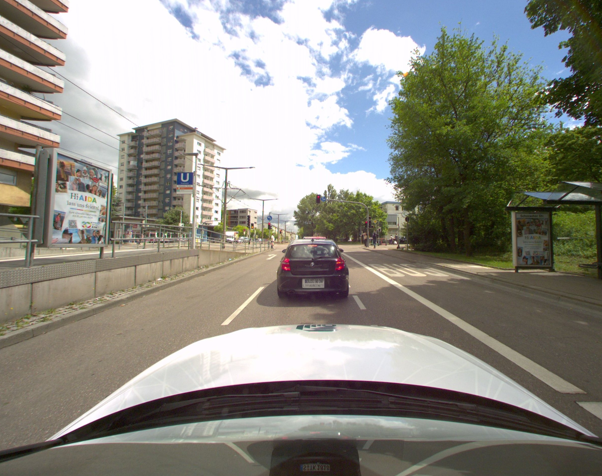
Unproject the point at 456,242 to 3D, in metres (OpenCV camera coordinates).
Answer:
(13.11, 0.39, 19.92)

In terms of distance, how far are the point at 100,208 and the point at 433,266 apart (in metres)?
12.1

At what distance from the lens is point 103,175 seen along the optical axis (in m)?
5.92

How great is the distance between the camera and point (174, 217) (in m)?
61.9

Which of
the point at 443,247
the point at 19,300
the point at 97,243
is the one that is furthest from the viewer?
the point at 443,247

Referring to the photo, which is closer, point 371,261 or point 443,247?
point 371,261

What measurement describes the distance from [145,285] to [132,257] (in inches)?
33.8

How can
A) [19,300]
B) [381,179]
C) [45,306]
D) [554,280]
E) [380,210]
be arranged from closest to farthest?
[19,300]
[45,306]
[554,280]
[381,179]
[380,210]

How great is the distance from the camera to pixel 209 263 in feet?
38.4

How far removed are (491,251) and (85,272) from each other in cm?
2113

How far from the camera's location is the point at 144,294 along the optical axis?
6446mm

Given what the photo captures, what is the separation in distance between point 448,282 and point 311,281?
493cm

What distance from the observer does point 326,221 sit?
64.4m

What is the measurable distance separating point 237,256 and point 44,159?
37.5ft

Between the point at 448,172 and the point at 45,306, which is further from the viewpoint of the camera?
the point at 448,172

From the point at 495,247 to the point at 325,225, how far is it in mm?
54371

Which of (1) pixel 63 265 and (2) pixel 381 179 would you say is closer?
(1) pixel 63 265

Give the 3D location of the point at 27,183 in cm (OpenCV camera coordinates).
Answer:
(-2528, -499, 2398)

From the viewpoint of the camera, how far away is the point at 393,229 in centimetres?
6209

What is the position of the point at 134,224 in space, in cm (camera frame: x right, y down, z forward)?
(-459, -38, 704)

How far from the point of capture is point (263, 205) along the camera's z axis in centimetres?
5346

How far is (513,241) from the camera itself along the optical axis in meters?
8.69

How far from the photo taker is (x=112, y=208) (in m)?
6.16
